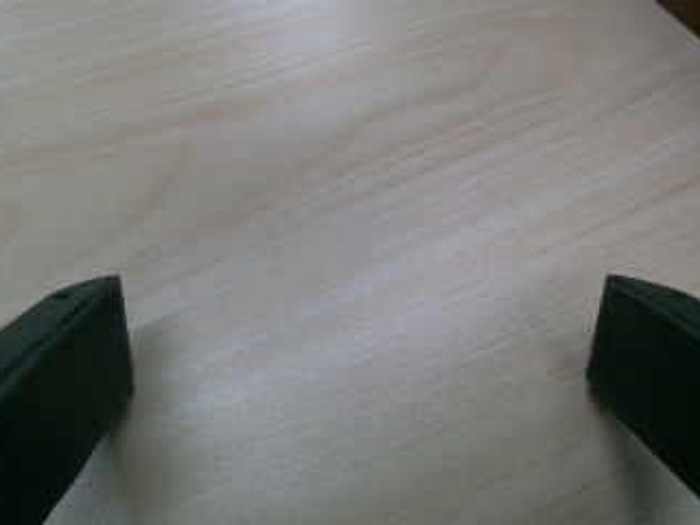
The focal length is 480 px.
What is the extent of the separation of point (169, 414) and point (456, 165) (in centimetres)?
9.3

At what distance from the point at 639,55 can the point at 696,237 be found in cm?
6.4

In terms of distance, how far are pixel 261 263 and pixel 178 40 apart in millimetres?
82

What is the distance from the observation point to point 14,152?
0.119 metres

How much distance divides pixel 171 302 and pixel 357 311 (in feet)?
0.138

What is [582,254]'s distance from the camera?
0.393 feet

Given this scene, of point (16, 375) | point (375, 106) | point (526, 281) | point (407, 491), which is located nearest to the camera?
point (16, 375)

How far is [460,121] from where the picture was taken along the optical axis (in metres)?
0.136

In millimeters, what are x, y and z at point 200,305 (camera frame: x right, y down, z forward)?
(-34, 10, 105)

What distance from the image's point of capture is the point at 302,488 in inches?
3.57

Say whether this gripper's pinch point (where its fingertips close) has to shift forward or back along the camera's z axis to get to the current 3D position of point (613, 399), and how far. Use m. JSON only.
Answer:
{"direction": "back", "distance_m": 0.027}

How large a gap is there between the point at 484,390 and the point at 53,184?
0.115m

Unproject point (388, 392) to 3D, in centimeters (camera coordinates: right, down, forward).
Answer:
(0.8, 2.7, 10.1)

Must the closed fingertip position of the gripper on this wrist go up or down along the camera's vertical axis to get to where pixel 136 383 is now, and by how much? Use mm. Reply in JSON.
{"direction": "down", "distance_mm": 18}

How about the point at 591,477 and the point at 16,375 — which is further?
the point at 591,477

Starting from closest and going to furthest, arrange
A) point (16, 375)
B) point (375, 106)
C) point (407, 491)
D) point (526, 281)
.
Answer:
1. point (16, 375)
2. point (407, 491)
3. point (526, 281)
4. point (375, 106)

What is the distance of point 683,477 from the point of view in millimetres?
74

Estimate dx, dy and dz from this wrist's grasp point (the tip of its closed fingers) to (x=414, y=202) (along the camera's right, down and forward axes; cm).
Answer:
(1.6, -2.3, 0.9)

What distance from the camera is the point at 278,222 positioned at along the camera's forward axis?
117 millimetres

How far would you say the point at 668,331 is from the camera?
0.073 m

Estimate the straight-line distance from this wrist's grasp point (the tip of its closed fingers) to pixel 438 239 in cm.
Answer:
2.5

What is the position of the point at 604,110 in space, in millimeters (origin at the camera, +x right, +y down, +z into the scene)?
(73, -44, 142)

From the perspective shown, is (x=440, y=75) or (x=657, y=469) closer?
(x=657, y=469)

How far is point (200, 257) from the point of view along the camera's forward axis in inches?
4.35

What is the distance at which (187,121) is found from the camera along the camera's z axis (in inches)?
5.05

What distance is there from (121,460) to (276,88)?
0.340 ft
